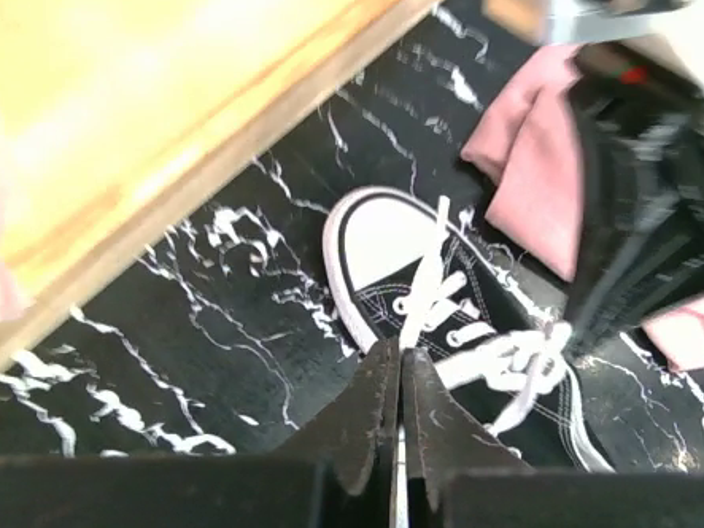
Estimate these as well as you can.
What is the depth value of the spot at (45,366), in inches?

~13 in

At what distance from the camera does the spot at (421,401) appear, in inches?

~4 in

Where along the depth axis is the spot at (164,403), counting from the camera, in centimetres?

~34 cm

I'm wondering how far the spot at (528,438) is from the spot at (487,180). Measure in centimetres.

~18 cm

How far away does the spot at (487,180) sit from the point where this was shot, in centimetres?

~42 cm

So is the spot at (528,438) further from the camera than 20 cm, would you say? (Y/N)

Y

